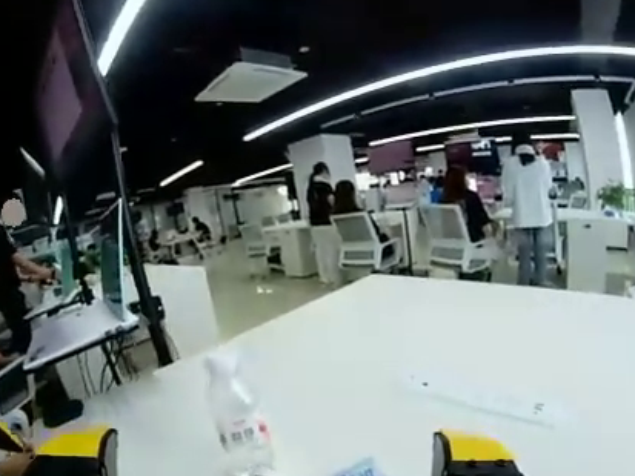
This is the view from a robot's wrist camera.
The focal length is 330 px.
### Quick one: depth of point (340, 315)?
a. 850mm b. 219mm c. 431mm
a

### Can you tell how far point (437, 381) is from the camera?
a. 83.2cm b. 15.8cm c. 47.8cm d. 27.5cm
c

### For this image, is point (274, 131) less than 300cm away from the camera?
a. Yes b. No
b

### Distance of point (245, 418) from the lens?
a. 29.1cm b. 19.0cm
a

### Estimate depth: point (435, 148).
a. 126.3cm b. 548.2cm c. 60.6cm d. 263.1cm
b

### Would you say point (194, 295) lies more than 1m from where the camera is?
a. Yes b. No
a

